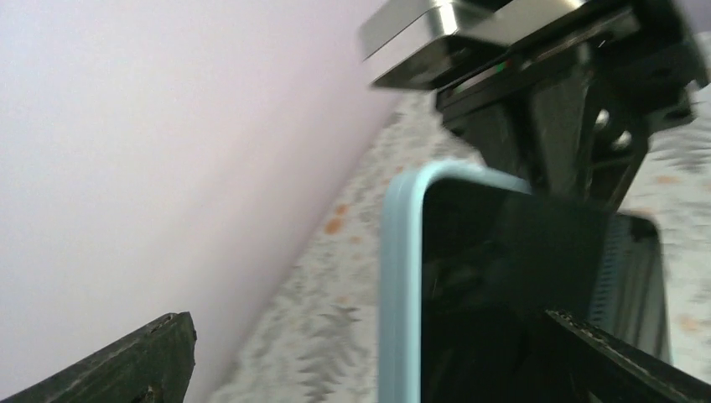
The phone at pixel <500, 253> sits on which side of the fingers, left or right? right
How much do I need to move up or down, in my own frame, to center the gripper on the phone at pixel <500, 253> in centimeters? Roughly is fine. up by 2 cm
